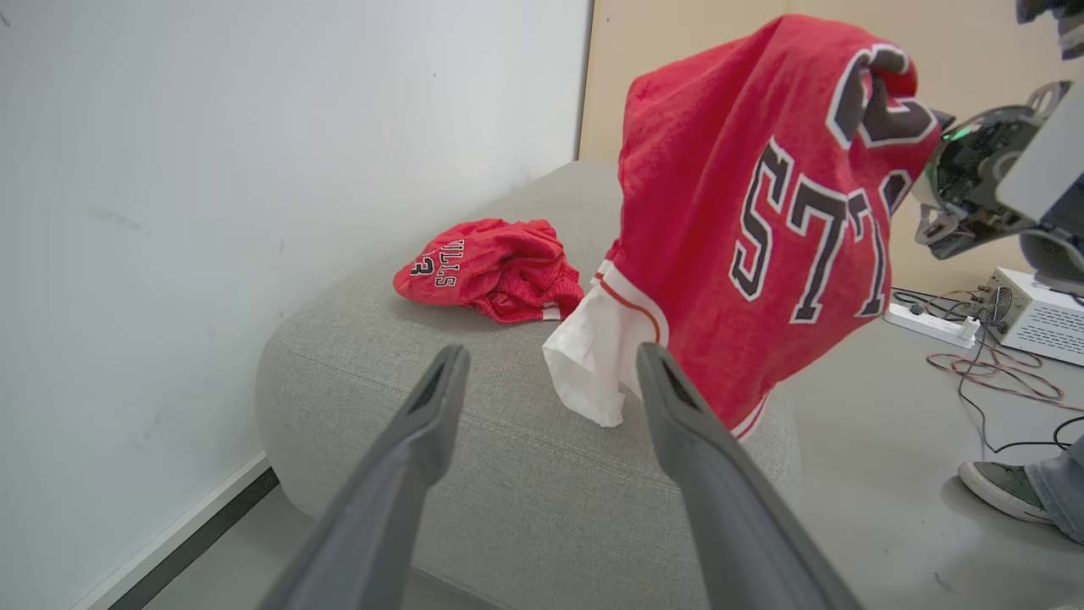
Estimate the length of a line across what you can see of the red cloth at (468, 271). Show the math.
Actual size ≈ 18.5 cm
Edge pixels: (399, 271), (577, 271)
Size in the image = 577 - 399 = 178 px
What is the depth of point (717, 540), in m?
0.067
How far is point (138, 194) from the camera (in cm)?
39.6
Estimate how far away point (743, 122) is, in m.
0.186
